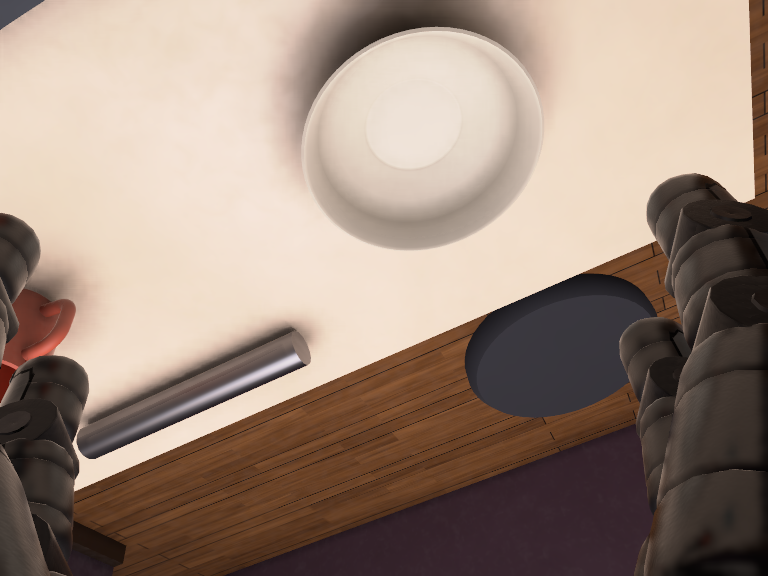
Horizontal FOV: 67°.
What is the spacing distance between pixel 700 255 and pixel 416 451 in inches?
94.82

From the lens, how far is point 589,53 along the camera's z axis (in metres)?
0.423

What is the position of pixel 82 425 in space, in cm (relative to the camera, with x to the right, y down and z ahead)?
(-32.3, 14.7, 62.2)

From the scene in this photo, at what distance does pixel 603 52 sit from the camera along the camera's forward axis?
1.392 feet

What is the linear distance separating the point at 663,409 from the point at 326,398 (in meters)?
2.025

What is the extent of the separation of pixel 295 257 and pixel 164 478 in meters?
2.091

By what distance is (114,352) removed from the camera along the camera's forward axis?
557 mm

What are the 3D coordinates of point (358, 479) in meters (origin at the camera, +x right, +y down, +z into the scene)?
(-0.109, 0.821, 2.488)

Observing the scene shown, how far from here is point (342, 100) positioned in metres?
0.405

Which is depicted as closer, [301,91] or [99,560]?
[301,91]

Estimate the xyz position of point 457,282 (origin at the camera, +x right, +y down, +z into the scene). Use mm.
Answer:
(71, -5, 558)

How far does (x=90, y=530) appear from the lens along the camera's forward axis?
2.451m

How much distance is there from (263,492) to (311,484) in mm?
204

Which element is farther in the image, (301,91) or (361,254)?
(361,254)

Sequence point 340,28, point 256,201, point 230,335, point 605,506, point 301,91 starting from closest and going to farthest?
point 340,28
point 301,91
point 256,201
point 230,335
point 605,506

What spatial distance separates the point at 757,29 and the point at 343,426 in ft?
5.777

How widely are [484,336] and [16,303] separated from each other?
920 millimetres

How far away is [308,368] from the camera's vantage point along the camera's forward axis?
2.004ft

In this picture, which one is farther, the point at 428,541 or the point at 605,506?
the point at 428,541

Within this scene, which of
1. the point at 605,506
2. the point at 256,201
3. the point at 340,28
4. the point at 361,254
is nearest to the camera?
the point at 340,28

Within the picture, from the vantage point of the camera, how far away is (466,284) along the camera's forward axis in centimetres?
56.1

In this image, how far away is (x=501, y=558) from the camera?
238.2 centimetres

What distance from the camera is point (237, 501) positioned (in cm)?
247.3
